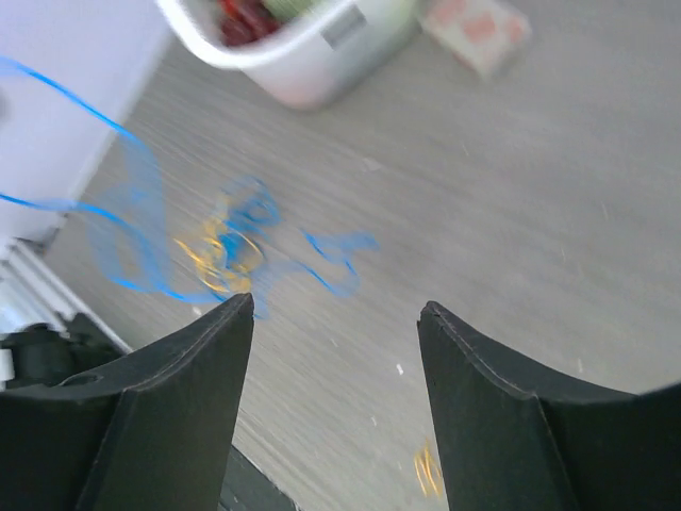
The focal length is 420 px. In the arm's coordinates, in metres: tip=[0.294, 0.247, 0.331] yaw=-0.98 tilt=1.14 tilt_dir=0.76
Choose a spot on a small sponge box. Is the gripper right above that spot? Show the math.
Small sponge box: pixel (483, 31)
Going straight down, the gripper lands at: (442, 337)
Gap right in the picture: about 0.068 m
Gap up in the picture: about 0.333 m
Picture right, in the arm's axes = (cos(yaw), sin(yaw)) = (cos(-0.98), sin(-0.98)) = (0.557, -0.830)
Picture up, in the arm's axes = (-sin(yaw), cos(yaw)) = (0.830, 0.557)
Move = gap right * picture right + gap up * picture up = 0.068 * (0.557, -0.830) + 0.333 * (0.830, 0.557) = (0.314, 0.129) m
Target = tip + move = (0.294, 0.247) + (0.314, 0.129) = (0.608, 0.376) m
Distance to move = sqrt(0.314^2 + 0.129^2) = 0.339 m
Lined up (within 0.02 m)? 0.339 >= 0.02, so no
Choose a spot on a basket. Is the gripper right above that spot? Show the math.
Basket: pixel (322, 52)
Going straight down, the gripper lands at: (442, 337)
Gap right in the picture: about -0.096 m
Gap up in the picture: about 0.295 m
Picture right, in the arm's axes = (cos(yaw), sin(yaw)) = (cos(-0.98), sin(-0.98)) = (0.557, -0.830)
Picture up, in the arm's axes = (-sin(yaw), cos(yaw)) = (0.830, 0.557)
Move = gap right * picture right + gap up * picture up = -0.096 * (0.557, -0.830) + 0.295 * (0.830, 0.557) = (0.191, 0.244) m
Target = tip + move = (0.294, 0.247) + (0.191, 0.244) = (0.485, 0.491) m
Distance to move = sqrt(0.191^2 + 0.244^2) = 0.310 m
Lined up (within 0.02 m)? 0.310 >= 0.02, so no
